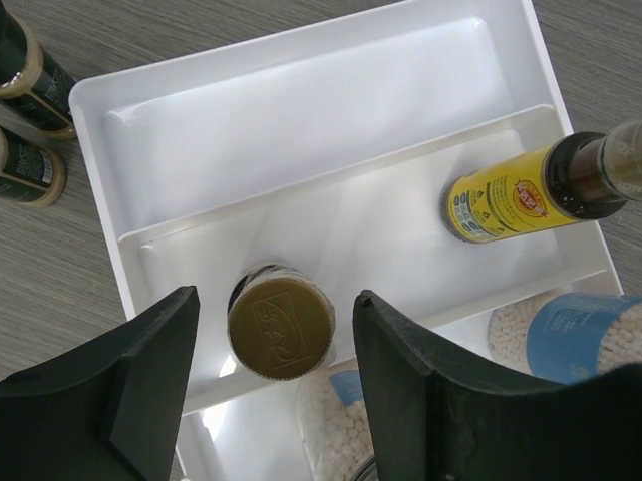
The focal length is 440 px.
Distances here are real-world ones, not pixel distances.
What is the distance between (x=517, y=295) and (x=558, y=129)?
0.099 meters

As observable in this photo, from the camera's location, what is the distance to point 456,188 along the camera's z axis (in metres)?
0.264

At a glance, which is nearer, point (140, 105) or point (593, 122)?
point (140, 105)

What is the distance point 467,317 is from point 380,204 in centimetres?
8.6

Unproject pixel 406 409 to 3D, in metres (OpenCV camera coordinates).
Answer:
(0.017, 0.034, 0.087)

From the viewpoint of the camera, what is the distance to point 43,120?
0.229 meters

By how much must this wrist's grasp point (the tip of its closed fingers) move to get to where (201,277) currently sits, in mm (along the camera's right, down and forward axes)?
(-57, 3, 114)

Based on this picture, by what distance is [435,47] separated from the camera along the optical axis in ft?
0.963

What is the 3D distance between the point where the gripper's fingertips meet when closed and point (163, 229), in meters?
0.122

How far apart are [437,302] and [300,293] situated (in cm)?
18.3

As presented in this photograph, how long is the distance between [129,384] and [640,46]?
15.06 inches

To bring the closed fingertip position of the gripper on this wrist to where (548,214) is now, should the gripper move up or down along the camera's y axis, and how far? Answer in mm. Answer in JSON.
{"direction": "up", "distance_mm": 31}

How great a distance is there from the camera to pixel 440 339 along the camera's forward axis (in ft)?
0.328

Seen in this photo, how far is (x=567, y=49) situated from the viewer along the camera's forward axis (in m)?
0.310

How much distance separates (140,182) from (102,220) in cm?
4.9

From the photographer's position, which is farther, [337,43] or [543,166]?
[337,43]

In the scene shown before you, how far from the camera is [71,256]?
0.255m

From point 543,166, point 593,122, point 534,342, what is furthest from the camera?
point 593,122

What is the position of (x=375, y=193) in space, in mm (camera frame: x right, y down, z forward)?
(34, -30, 281)

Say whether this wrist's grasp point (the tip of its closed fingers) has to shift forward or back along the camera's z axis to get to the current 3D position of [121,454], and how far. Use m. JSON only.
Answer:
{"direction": "back", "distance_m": 0.070}

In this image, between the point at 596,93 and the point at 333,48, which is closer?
the point at 333,48

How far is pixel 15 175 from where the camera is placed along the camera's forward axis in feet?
0.669

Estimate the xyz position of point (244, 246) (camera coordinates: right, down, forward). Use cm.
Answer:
(-4.8, 0.3, 26.7)

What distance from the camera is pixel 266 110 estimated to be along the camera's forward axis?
0.276 meters

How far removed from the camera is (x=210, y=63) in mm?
248

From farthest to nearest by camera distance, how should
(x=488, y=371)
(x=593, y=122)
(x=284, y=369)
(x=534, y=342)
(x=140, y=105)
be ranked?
1. (x=593, y=122)
2. (x=140, y=105)
3. (x=534, y=342)
4. (x=284, y=369)
5. (x=488, y=371)

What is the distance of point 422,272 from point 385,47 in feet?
0.485
